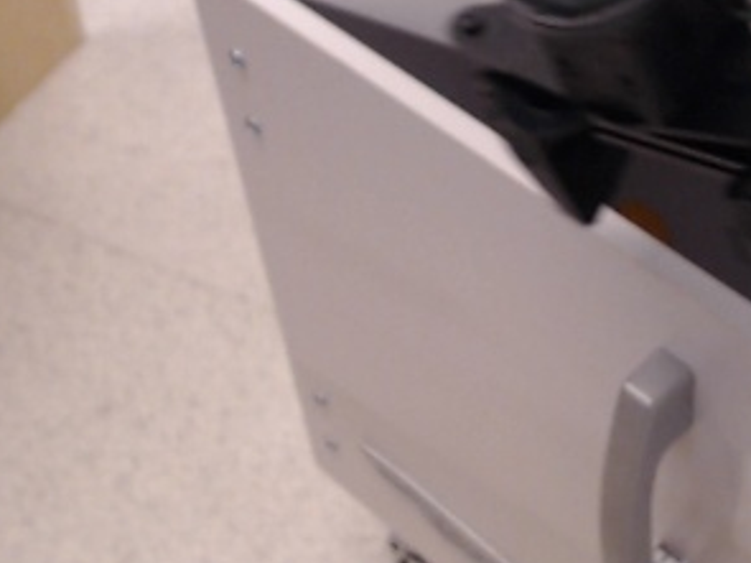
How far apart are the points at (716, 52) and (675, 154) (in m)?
0.03
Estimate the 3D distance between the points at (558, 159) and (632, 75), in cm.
6.6
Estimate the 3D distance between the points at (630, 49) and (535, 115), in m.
0.06
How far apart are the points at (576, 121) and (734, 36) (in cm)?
5.1
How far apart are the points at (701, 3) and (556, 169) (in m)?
0.07
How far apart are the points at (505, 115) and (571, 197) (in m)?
0.04
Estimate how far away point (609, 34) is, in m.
0.33
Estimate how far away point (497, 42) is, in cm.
37.7
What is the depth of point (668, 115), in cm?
35.1
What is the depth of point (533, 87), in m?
0.39
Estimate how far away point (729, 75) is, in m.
0.35
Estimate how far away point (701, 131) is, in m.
0.35
